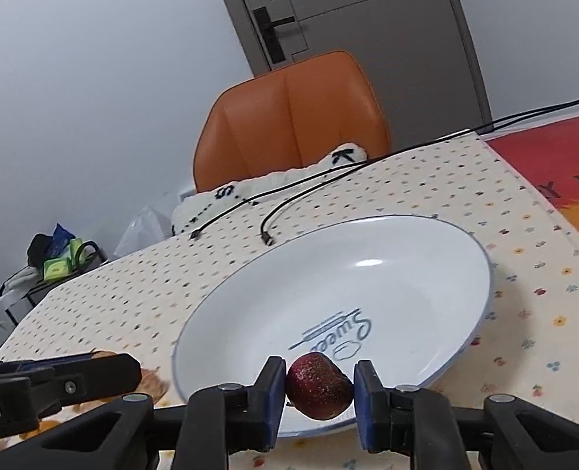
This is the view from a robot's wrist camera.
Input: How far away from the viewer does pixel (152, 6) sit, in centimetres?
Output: The depth is 158.8 cm.
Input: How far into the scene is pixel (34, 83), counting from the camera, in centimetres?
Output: The camera is 171.8 cm from pixel (34, 83).
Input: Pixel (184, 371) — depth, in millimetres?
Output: About 260 mm.
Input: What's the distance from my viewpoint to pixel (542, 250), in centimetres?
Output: About 27.8 cm.
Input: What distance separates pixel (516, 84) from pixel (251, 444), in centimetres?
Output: About 156.8 cm apart.
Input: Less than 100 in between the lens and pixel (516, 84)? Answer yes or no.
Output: yes
